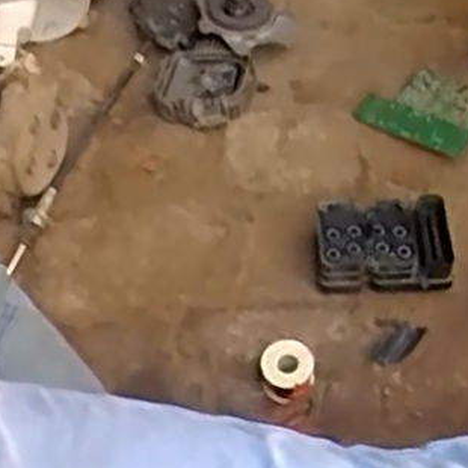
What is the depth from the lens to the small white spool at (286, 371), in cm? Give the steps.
Edges: (286, 338), (286, 404)
Real size parallel to the image plane ~ 5.4 cm
Size in the image = 404 - 338 = 66 px
Focal length ~ 930 px
Distance from the camera = focal length * real size / size in the image = 930 * 5.4 / 66 = 76.1 cm
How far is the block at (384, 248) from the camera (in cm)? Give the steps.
Edges: (314, 242), (452, 243)
Real size parallel to the image plane ~ 12.6 cm
Size in the image = sqrt((452 - 314)**2 + (243 - 242)**2) = 138 px
Distance from the camera = focal length * real size / size in the image = 930 * 12.6 / 138 = 84.9 cm
